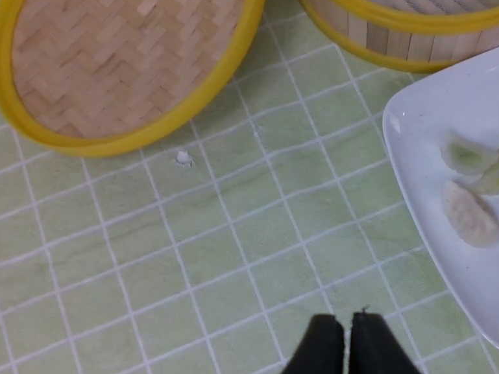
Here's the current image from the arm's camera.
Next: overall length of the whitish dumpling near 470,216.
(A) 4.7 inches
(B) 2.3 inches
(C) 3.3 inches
(B) 2.3 inches
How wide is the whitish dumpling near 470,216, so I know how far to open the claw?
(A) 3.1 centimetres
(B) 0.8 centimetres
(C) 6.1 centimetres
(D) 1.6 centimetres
(A) 3.1 centimetres
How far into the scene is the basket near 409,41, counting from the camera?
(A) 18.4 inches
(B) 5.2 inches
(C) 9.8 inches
(A) 18.4 inches
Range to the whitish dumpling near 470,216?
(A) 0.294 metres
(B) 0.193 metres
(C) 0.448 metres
(C) 0.448 metres
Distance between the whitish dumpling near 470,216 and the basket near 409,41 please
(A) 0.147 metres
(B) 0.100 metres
(A) 0.147 metres
